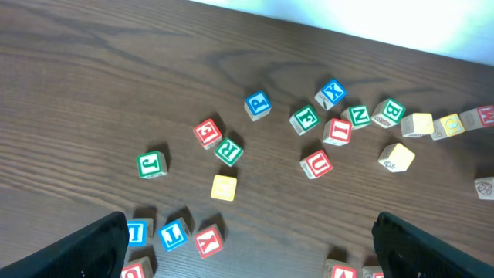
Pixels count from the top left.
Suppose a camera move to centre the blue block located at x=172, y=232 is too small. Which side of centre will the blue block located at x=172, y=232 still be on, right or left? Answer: left
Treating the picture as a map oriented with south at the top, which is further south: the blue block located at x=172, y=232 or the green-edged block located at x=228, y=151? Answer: the green-edged block
